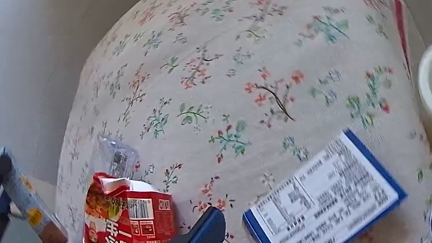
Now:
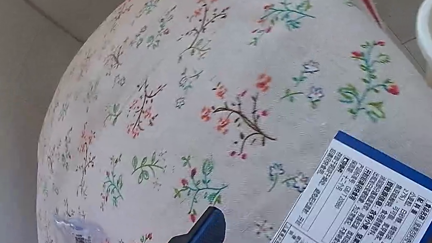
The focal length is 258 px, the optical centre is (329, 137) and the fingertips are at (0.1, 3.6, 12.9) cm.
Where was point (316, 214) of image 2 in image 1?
[314, 176]
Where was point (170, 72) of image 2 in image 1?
[227, 45]
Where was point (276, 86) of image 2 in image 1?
[305, 82]
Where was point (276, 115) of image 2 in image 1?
[299, 103]
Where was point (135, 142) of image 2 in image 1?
[186, 92]
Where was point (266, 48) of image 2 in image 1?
[306, 51]
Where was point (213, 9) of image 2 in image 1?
[273, 4]
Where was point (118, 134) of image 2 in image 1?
[172, 82]
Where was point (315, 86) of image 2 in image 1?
[333, 90]
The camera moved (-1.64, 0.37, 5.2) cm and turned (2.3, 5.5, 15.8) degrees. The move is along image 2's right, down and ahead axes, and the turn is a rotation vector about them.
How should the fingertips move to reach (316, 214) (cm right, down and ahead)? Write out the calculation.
In image 1: (314, 176)
Lens distortion: small
With the camera's turn undone = (314, 176) rotated by (-2.3, -5.5, -15.8) degrees = (302, 193)
Parallax in y = 193 - 214 = -21 px
Pixels from centre = 193 - 137 = 56 px
Depth = (focal length * move down - pixels from centre * move ahead) / parallax = (258 * 0.37 - 56 * 5.2) / (-21) = (95.46 - 291.2) / (-21) = -195.74 / (-21) = 9.3 cm
Right of the camera = (x - centre x) * depth / focal length = (316 - 329) * 9.3 / 258 = -0.5 cm
Down from the camera = (y - centre y) * depth / focal length = (214 - 137) * 9.3 / 258 = 2.8 cm
From the fingertips = (right, down, depth) - fingertips = (-0.5, 2.8, 9.3) - (0.1, 3.6, 12.9) = (-0.6, -0.8, -3.6) cm
Between the fingers? maybe
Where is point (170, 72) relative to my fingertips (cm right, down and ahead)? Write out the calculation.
In image 1: (227, 45)
Lens distortion: too large to triangulate
Depth: about 17.7 cm
Right of the camera: about -13.0 cm
Down from the camera: about -5.4 cm
From the fingertips = (right, down, depth) - fingertips = (-13.0, -5.4, 17.7) - (0.1, 3.6, 12.9) = (-13.1, -9.0, 4.8) cm
Between the fingers? no
